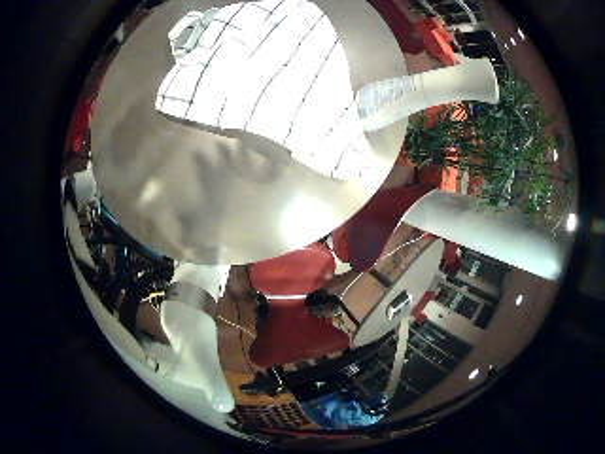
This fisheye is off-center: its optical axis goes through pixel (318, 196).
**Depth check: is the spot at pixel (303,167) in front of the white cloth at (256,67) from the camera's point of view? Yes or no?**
no

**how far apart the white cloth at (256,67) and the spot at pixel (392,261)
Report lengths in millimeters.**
2965 millimeters

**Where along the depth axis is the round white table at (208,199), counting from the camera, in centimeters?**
19.1 centimeters

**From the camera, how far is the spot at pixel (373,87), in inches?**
9.3 inches

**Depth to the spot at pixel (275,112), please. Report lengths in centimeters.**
17.3 centimeters

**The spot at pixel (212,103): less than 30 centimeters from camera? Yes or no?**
yes

